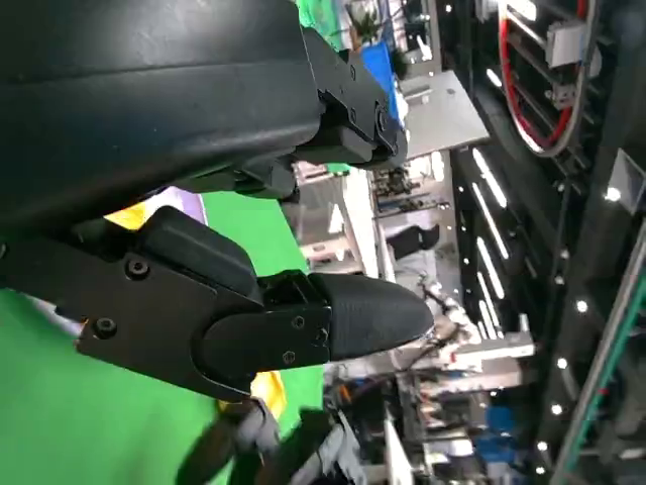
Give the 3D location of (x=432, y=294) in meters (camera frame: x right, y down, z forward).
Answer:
(0.659, 0.321, 2.527)

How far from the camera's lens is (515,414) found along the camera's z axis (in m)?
5.103

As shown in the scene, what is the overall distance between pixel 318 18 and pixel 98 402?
1.094 meters

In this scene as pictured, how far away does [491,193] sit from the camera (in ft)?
17.805

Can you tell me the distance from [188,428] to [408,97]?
1.610 metres

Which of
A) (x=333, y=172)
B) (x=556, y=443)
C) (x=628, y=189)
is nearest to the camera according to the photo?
(x=333, y=172)

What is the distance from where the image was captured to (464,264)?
5613mm

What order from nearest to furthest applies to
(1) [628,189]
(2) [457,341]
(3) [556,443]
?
(2) [457,341]
(1) [628,189]
(3) [556,443]

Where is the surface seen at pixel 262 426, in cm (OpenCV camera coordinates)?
(-4.0, 11.2, 24.2)

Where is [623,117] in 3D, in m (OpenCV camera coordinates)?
(2.705, -1.165, 3.605)

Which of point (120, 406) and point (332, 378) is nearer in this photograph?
point (120, 406)

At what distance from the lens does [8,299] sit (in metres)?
0.208

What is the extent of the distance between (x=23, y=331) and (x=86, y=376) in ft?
0.162

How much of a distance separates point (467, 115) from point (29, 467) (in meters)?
1.599

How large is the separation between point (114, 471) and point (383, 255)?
2.658m

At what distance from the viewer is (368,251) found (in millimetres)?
1626

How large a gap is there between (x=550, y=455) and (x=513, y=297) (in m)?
2.002

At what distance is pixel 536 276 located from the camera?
5412 millimetres

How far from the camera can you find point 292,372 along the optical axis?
0.591m

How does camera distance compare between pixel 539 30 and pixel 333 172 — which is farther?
pixel 539 30

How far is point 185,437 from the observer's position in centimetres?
32.3

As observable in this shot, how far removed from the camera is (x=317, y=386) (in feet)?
2.277

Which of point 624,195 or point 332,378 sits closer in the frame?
point 332,378
